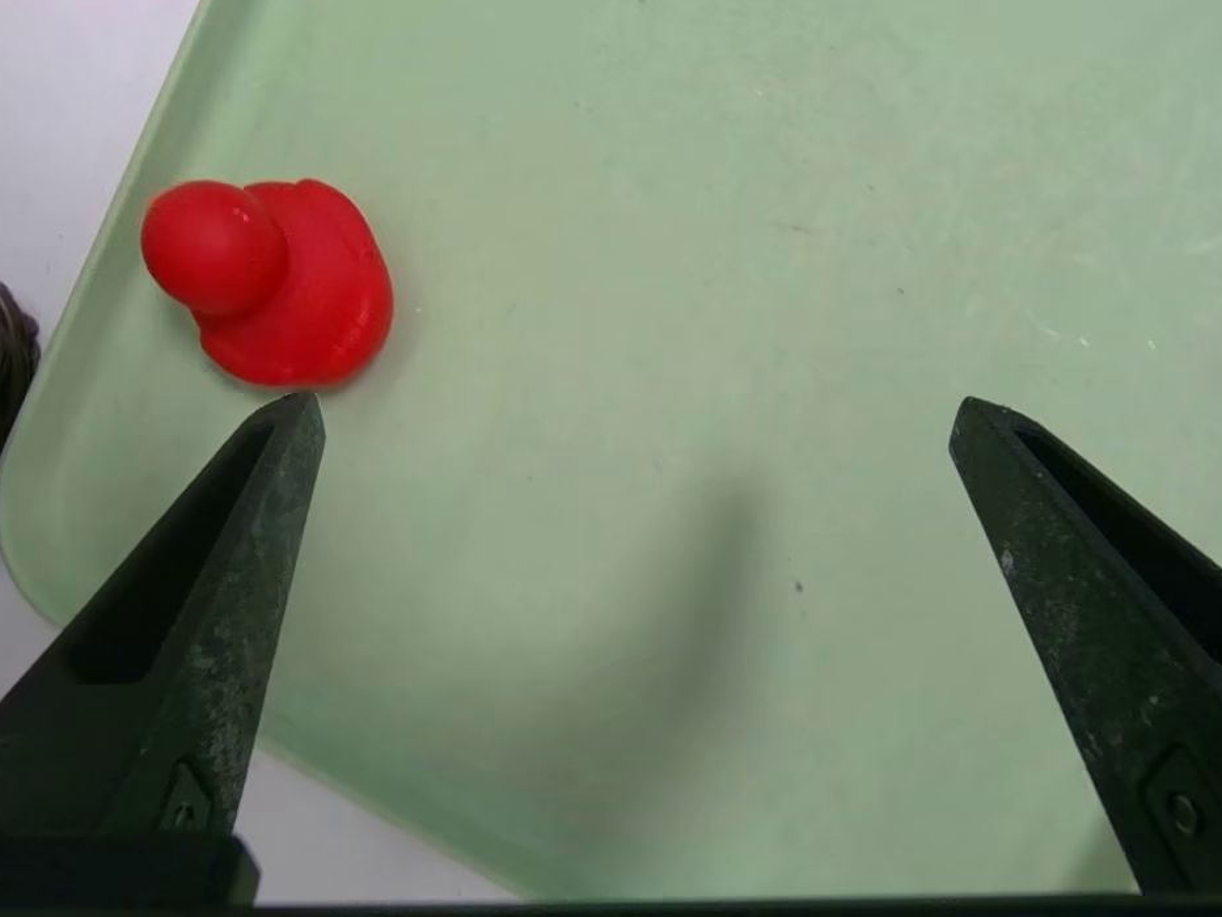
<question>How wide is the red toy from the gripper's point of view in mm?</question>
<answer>45</answer>
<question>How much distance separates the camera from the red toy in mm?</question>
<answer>169</answer>
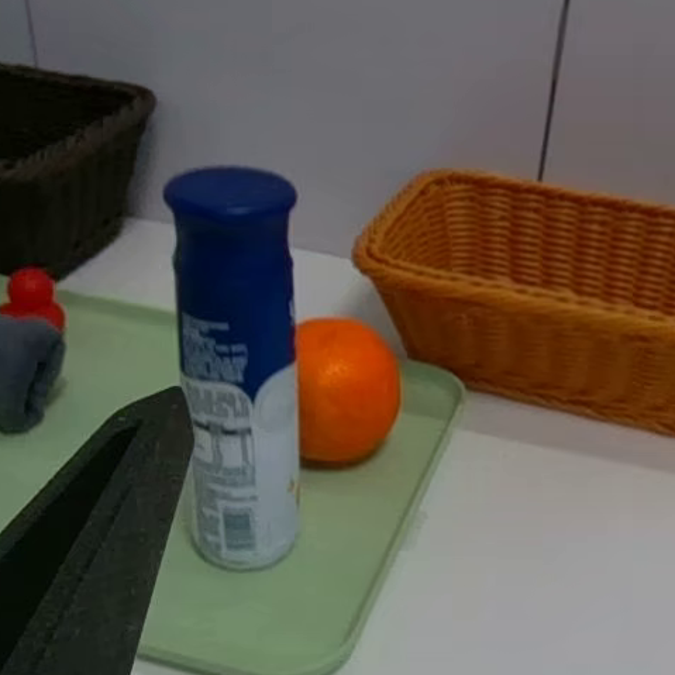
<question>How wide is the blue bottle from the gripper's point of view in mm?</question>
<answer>45</answer>
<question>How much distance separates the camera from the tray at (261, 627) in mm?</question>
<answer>400</answer>
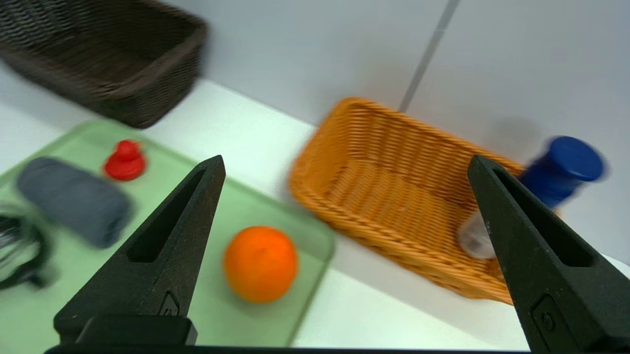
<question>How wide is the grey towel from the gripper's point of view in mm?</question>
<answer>55</answer>
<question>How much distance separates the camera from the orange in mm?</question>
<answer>289</answer>
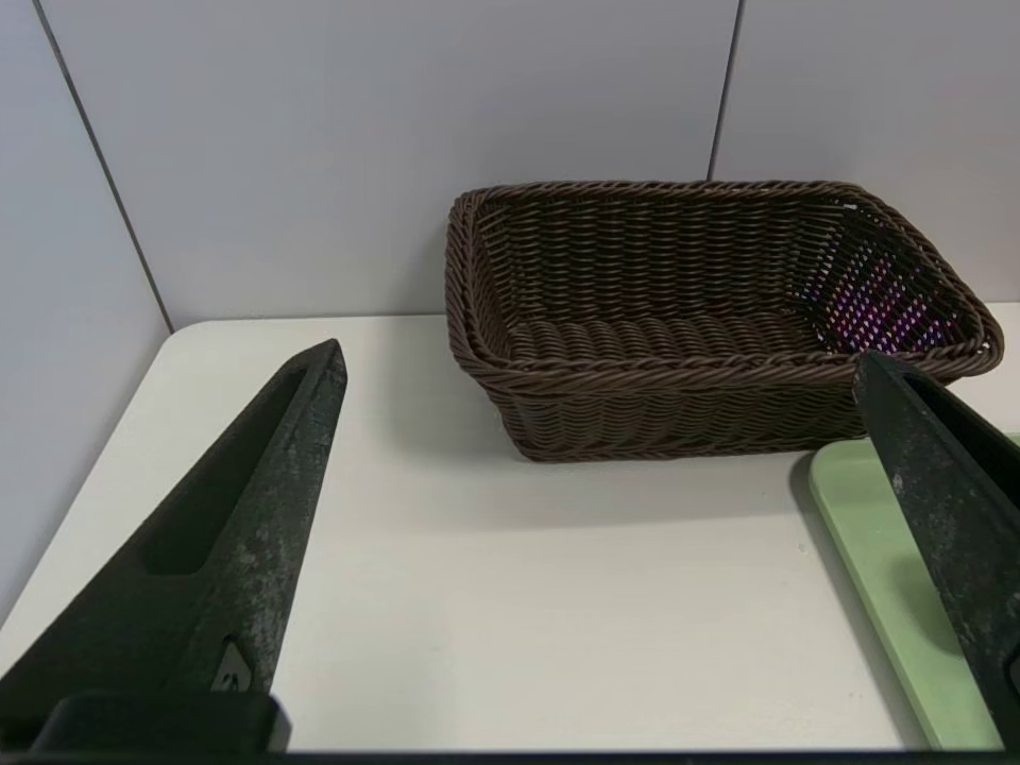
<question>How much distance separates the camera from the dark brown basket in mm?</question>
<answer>519</answer>
